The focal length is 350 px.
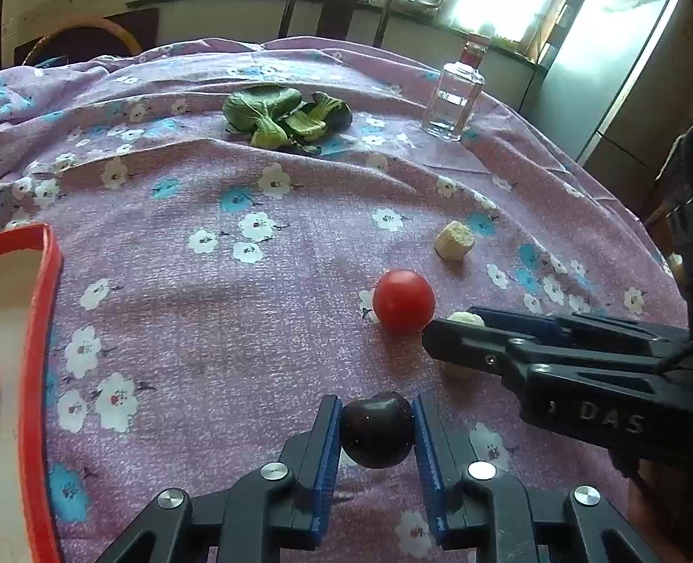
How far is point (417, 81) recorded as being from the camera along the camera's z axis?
0.467 metres

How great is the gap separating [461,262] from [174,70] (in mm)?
491

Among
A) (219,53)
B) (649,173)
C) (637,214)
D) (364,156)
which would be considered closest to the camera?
(364,156)

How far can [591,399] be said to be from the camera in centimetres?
7.6

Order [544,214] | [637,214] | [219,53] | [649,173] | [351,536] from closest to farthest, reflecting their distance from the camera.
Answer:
[351,536] < [544,214] < [219,53] < [649,173] < [637,214]

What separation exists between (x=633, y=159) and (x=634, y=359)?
62.63 inches

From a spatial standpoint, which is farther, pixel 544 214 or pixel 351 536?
pixel 544 214

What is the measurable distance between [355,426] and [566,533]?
0.240 ft

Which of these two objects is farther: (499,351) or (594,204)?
(594,204)

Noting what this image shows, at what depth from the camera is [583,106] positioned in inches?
43.66

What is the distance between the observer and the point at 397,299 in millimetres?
169

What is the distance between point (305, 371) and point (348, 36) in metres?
1.434

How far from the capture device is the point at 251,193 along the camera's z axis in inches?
9.20

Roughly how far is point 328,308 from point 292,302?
19 mm

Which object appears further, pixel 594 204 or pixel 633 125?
pixel 633 125

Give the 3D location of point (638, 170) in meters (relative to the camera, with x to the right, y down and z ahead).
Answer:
(1.270, -0.545, 1.095)

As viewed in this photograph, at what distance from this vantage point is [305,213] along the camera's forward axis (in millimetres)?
233

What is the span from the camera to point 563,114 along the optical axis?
1.230m

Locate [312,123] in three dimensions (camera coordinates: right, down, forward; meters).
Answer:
(-0.034, -0.147, 0.302)

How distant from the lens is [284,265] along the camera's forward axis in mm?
199

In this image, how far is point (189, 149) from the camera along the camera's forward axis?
0.786 feet

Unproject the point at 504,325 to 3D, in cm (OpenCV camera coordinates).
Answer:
(8.3, 2.2, 17.0)

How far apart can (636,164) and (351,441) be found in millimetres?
1689
